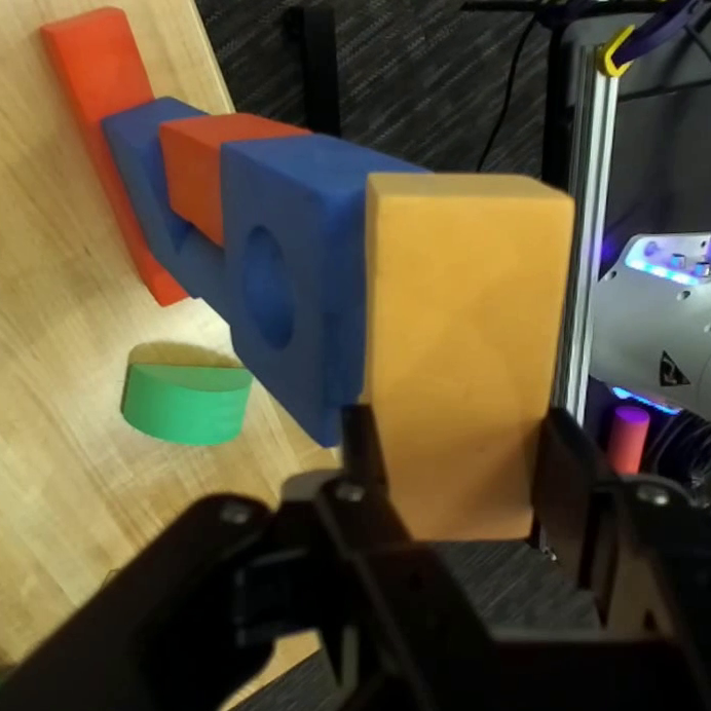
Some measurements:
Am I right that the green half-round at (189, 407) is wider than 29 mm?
yes
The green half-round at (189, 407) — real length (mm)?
77
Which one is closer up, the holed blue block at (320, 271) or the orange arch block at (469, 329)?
orange arch block
